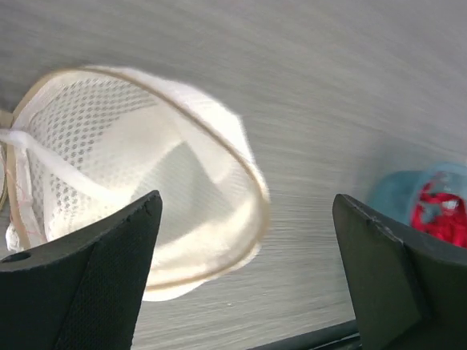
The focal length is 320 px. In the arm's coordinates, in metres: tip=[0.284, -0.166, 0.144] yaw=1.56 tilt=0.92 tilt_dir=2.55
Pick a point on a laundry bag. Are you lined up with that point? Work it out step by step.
Laundry bag: pixel (98, 137)
Spot straight below the gripper: (155, 162)
Error right in the image ≈ -0.041 m
Error up in the image ≈ 0.023 m
Image right, in the arm's axes = (cos(yaw), sin(yaw)) = (cos(1.56), sin(1.56)) = (0.011, 1.000)
Image up, in the arm's axes = (-sin(yaw), cos(yaw)) = (-1.000, 0.011)
Move = error right × image right + error up × image up = -0.041 × (0.011, 1.000) + 0.023 × (-1.000, 0.011) = (-0.023, -0.041) m
New position = tip + move = (0.284, -0.166) + (-0.023, -0.041) = (0.261, -0.207) m
Length of the move = √((-0.023)² + (-0.041)²) = 0.047 m
Lined up (within 0.02 m)? 0.047 ≥ 0.02, so no
